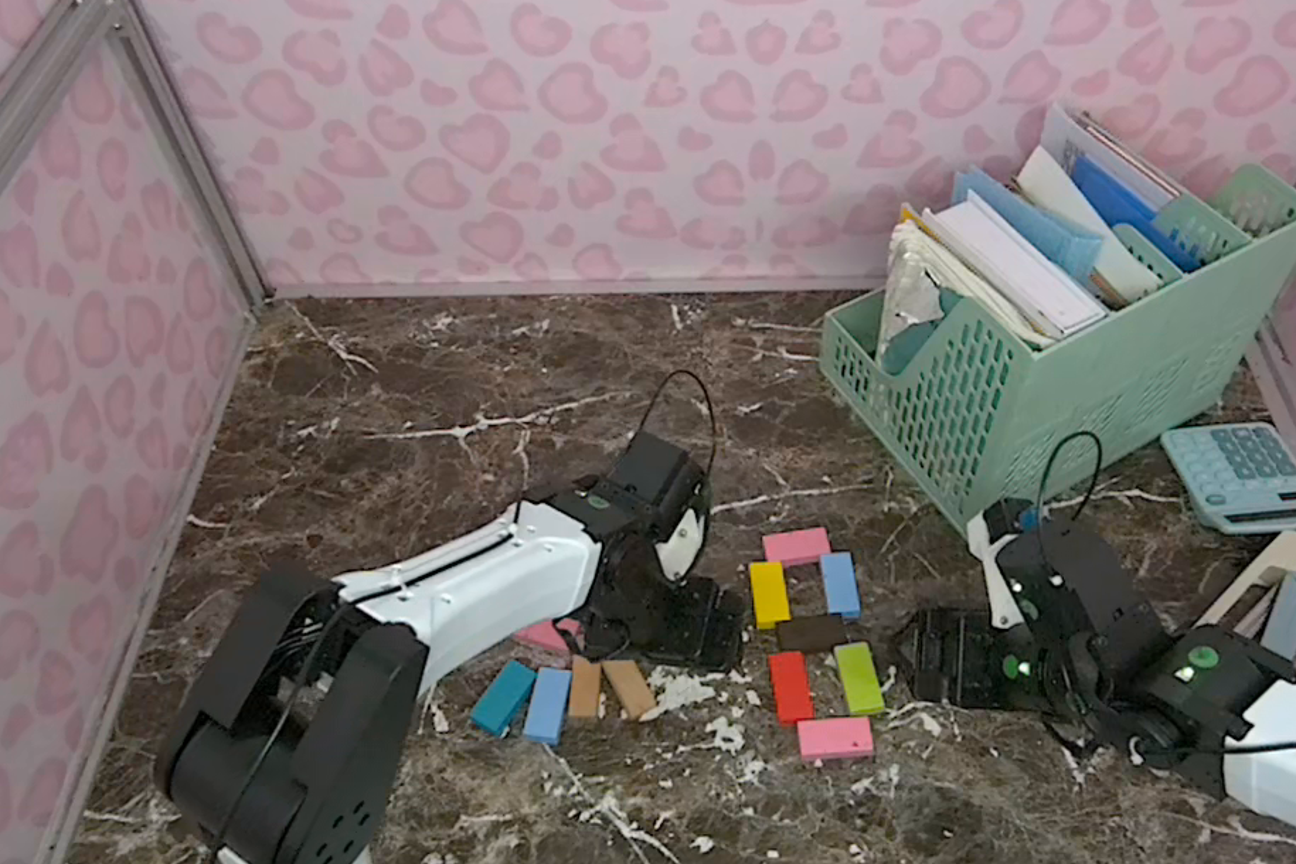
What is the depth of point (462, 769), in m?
0.886
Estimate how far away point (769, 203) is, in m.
1.190
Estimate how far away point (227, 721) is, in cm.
48.8
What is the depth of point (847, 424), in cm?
111.7
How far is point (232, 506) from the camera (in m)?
1.056
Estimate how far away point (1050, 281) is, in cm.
86.7
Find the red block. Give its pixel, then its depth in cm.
(791, 672), 92.7 cm
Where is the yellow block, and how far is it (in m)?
(774, 597), 0.973 m
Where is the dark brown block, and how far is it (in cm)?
(799, 632), 95.9 cm
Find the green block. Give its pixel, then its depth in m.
(864, 693), 0.908 m
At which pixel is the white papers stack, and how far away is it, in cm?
(942, 249), 89.8 cm
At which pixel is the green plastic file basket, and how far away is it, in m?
(996, 428), 0.896 m
